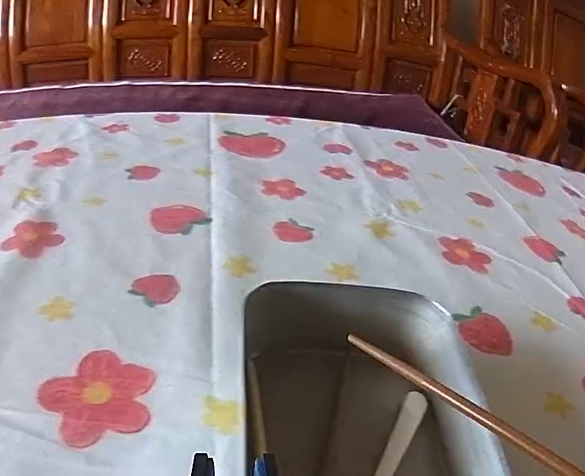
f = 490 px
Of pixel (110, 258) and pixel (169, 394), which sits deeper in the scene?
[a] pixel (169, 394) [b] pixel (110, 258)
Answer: b
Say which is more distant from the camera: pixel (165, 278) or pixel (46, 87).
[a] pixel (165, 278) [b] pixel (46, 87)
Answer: b
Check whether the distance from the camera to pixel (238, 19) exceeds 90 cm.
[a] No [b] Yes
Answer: b
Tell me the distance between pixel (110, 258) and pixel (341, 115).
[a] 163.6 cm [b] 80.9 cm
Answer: b
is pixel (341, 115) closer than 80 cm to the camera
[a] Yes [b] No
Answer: b
